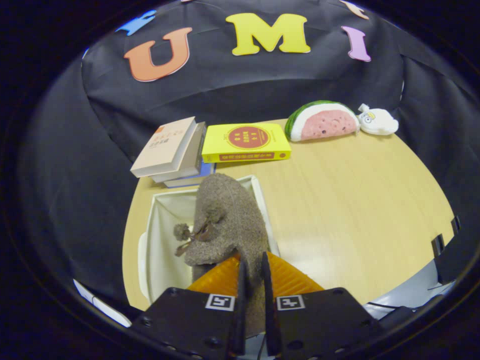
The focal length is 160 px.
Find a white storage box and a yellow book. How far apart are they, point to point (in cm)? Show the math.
White storage box: pixel (164, 270), depth ≈ 20.8 cm
Yellow book: pixel (235, 141), depth ≈ 47.1 cm
Gap in the image plane ≈ 34.0 cm
Depth gap = 47.1 − 20.8 = 26.3 cm
Total distance = √(gap in the image plane² + depth gap²) = √(34.0² + 26.3²) = 43.0 cm
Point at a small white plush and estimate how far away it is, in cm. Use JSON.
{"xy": [378, 123], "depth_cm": 49.1}
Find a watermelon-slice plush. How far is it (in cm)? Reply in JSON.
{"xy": [324, 119], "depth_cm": 47.7}
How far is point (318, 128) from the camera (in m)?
0.494
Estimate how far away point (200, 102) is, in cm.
60.6
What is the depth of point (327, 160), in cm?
49.1
